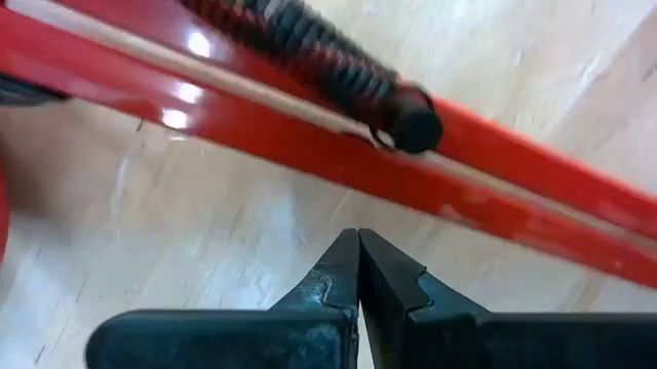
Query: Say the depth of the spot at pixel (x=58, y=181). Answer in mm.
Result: 124 millimeters
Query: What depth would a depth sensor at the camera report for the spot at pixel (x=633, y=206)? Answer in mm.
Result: 109 millimeters
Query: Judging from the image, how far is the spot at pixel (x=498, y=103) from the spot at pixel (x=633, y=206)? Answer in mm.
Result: 57 millimeters
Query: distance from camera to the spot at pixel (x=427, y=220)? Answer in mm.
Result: 121 millimeters
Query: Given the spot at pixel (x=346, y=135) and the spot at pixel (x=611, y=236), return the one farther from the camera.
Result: the spot at pixel (x=611, y=236)
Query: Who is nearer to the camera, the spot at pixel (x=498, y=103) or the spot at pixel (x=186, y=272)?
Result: the spot at pixel (x=498, y=103)
